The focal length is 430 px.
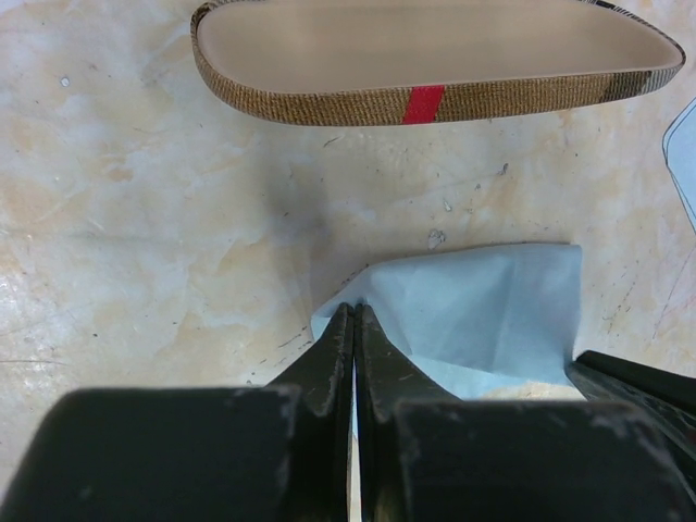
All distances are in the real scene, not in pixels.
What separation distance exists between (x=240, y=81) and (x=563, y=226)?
0.170 meters

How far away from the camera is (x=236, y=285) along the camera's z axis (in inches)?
6.24

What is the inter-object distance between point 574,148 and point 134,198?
18.7 centimetres

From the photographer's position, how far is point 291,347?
0.173m

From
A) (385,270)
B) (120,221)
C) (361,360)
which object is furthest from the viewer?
(385,270)

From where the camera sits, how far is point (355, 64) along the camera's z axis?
15.4 cm

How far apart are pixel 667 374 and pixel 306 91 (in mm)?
150

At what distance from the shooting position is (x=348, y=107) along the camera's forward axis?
4.03 inches

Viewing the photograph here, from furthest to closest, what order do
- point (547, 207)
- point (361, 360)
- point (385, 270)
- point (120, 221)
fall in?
point (547, 207)
point (385, 270)
point (120, 221)
point (361, 360)

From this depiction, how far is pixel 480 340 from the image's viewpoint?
0.198 meters

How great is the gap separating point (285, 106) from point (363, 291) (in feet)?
0.301

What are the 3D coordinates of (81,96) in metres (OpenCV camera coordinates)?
(-0.082, -0.050, 0.127)

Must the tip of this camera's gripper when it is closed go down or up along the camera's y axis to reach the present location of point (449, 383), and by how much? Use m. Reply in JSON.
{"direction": "down", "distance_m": 0.039}

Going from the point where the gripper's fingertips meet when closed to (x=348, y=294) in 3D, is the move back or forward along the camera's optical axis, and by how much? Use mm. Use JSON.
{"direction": "forward", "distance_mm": 24}

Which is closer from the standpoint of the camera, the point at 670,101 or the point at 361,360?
the point at 361,360

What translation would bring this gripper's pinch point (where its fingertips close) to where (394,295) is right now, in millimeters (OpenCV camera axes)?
(16, -5, 28)

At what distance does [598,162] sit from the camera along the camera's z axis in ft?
0.668

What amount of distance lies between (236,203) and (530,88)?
101 millimetres

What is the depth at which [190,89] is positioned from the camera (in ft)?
0.449

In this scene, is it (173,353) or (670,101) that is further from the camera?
(670,101)

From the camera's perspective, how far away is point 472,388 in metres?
0.207

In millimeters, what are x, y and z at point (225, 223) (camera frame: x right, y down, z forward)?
(-46, -14, 151)

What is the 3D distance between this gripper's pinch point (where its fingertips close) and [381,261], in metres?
0.035

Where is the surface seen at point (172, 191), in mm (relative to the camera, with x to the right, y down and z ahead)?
(-61, -24, 143)

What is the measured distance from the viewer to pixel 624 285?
23.3 centimetres

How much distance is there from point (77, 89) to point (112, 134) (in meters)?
0.015

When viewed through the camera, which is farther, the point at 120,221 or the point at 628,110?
the point at 628,110
